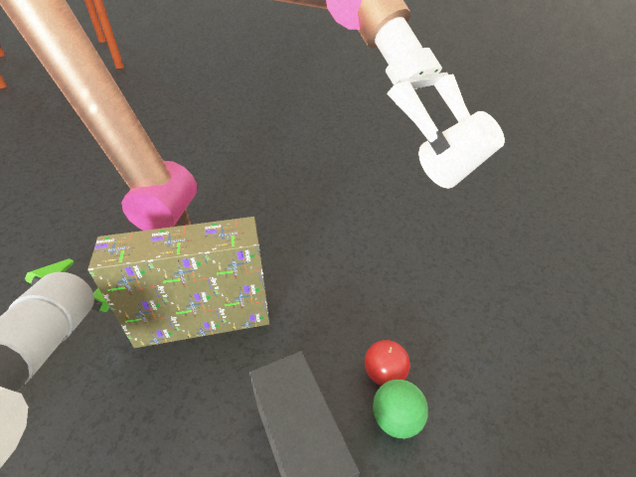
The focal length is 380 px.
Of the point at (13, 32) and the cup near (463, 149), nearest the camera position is the cup near (463, 149).
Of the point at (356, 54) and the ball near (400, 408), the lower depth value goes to the ball near (400, 408).
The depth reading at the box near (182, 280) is 19.5 inches.
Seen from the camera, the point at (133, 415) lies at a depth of 19.5 inches.
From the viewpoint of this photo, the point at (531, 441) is 18.7 inches away.
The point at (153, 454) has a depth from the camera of 18.2 inches.
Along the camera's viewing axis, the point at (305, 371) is 17.3 inches out.
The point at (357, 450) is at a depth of 18.4 inches.
